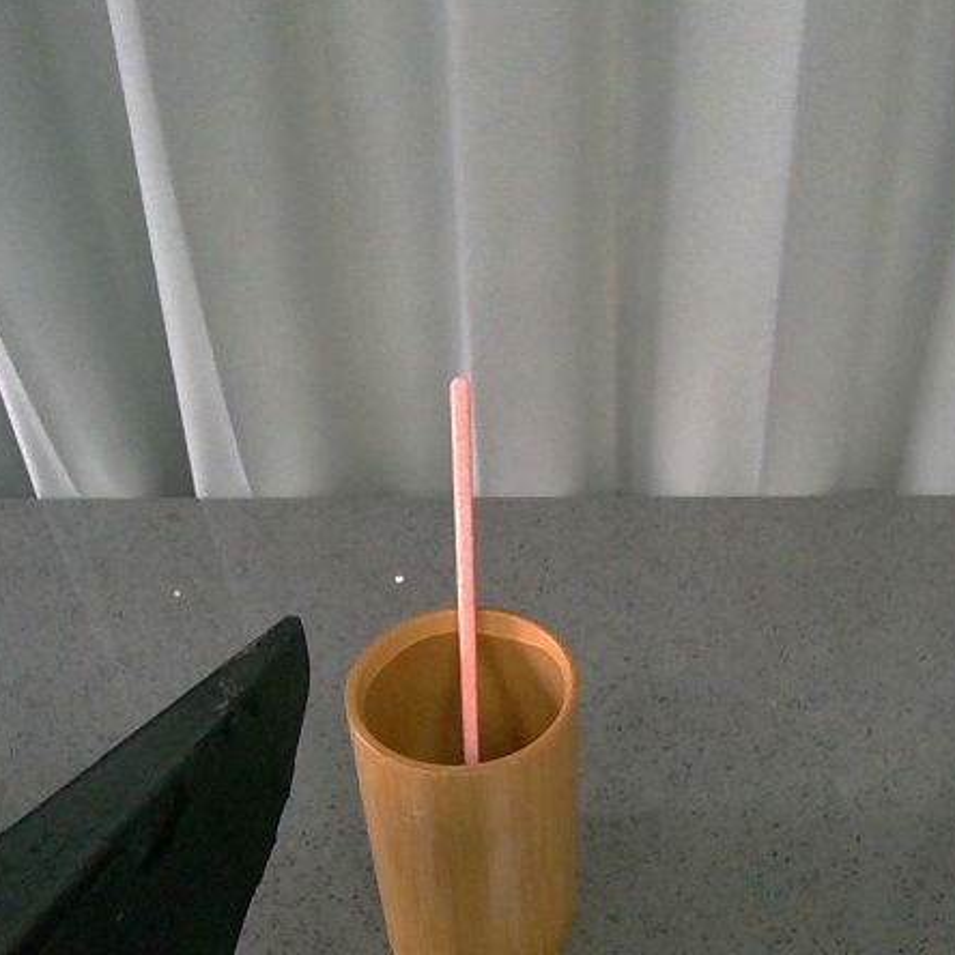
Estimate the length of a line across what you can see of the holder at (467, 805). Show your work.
Actual size ≈ 7.4 cm
Edge pixels: (360, 781), (575, 781)
Size in the image = 575 - 360 = 215 px
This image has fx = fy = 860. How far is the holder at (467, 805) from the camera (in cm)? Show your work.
Distance from the camera = focal length × actual size / size in the image = 860 × 7.4 / 215 = 29.6 cm
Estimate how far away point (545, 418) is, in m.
0.61
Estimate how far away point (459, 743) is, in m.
0.35
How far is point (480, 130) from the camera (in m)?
0.50
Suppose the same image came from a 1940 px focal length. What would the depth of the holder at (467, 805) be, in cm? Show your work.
Distance from the camera = focal length × actual size / size in the image = 1940 × 7.4 / 215 = 66.8 cm
